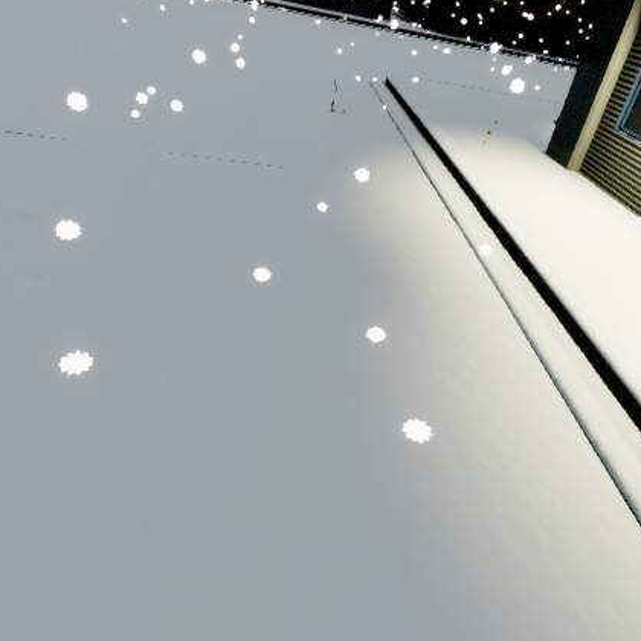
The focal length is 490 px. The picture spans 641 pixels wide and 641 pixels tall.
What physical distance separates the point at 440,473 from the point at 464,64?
21.6 metres

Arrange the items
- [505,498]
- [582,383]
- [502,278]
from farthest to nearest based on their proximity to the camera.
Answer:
1. [502,278]
2. [582,383]
3. [505,498]

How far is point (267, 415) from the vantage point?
326 cm

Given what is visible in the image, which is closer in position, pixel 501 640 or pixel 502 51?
pixel 501 640

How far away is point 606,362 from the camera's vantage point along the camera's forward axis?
3747 millimetres

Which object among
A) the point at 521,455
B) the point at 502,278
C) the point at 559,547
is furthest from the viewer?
the point at 502,278

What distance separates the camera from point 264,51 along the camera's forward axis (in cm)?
1469

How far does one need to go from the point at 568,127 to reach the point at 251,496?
27.9ft

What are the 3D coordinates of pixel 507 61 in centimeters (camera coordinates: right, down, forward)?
(983, -1354, 2422)

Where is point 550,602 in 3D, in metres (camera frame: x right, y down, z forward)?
(1.19, 1.45, 2.42)

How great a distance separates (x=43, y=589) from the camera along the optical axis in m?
2.34

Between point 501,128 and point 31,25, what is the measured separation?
1125 cm

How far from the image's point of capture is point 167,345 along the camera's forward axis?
3.72 metres

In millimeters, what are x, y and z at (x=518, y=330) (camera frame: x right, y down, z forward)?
(1866, 90, 4384)

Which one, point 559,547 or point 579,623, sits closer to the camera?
point 579,623

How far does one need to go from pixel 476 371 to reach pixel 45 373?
305 cm

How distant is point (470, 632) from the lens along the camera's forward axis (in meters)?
2.28

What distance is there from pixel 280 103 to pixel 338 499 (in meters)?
9.03

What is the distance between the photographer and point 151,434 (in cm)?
307

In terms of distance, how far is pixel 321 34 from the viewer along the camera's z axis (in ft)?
66.6

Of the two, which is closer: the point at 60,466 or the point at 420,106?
the point at 60,466

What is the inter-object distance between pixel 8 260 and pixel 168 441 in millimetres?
2440

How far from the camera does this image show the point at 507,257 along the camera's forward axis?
5.46 meters
